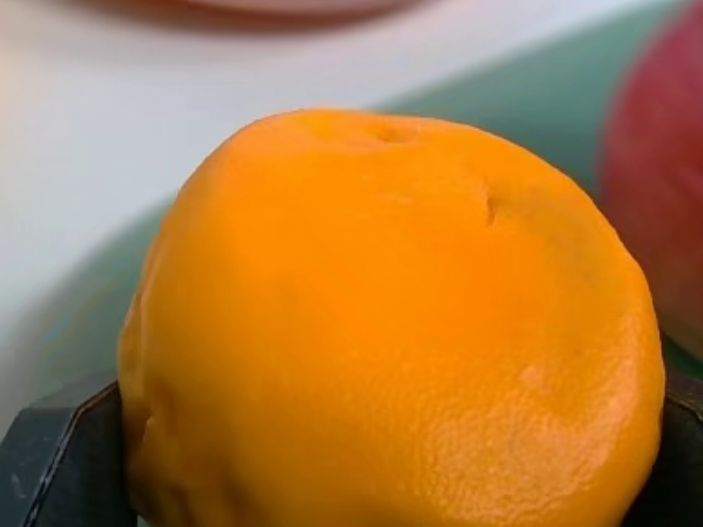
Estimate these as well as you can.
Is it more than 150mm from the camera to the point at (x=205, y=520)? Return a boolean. False
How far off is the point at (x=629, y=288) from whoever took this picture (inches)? 3.3
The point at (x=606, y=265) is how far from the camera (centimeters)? 8.5
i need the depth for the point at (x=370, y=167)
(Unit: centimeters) 8.7
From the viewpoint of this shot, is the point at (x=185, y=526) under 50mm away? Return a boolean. False
